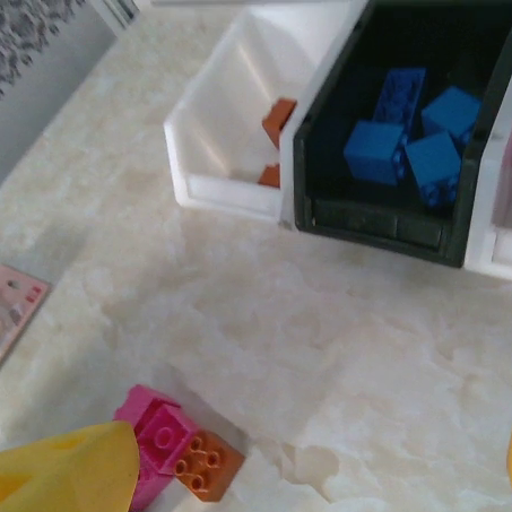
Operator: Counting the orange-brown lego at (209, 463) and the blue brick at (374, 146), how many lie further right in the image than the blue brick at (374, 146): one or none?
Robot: none
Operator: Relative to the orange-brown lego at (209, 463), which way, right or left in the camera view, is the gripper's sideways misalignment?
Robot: right
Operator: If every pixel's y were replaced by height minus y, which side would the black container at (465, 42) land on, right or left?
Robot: right
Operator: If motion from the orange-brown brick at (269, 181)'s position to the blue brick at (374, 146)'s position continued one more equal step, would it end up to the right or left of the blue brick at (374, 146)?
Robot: right
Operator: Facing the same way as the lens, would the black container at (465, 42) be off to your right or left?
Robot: right
